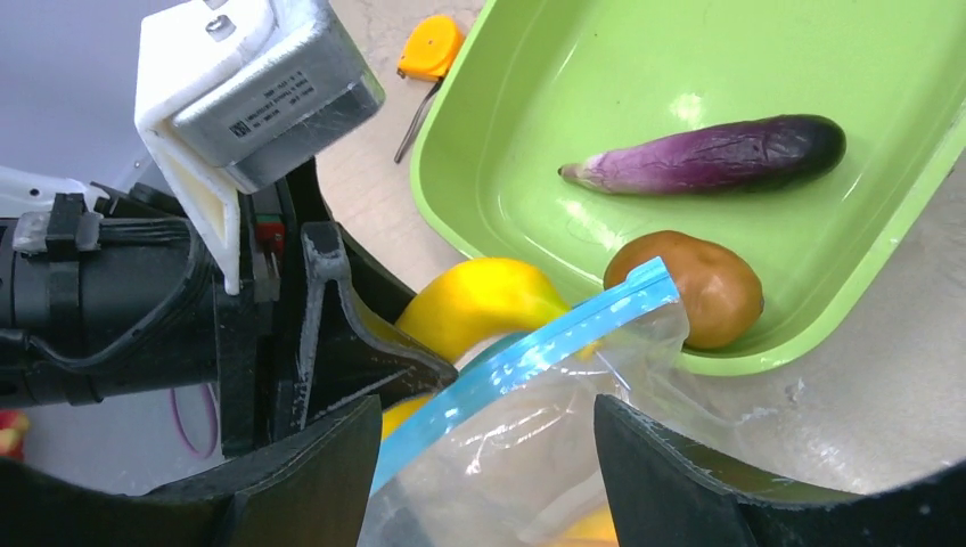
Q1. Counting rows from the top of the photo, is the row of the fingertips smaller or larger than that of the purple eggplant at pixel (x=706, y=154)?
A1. Larger

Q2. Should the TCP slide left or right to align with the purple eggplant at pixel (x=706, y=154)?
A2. Right

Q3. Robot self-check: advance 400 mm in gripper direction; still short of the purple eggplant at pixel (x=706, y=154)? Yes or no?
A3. No

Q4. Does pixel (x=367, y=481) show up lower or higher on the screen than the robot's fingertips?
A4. Lower

